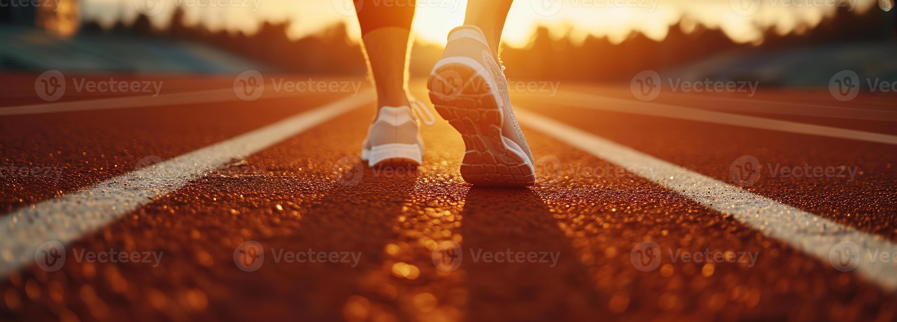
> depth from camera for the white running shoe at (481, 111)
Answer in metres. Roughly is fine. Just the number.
0.86
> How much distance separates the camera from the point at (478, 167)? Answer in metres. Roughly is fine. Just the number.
0.91
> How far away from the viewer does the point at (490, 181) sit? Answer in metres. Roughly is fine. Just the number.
0.92
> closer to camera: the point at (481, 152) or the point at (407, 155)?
point at (481, 152)
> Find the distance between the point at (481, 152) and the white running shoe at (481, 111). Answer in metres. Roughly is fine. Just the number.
0.07
